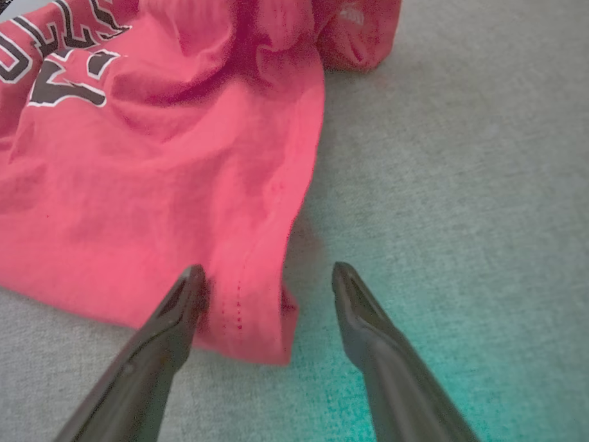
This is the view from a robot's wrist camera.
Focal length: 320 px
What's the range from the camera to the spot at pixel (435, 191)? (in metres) 0.128m
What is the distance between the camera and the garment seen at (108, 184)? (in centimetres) 12.9cm
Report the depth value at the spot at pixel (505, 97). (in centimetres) 14.6cm
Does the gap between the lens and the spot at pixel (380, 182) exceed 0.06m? Yep
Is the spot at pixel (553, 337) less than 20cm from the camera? Yep
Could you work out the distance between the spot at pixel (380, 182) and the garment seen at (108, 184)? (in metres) 0.113m
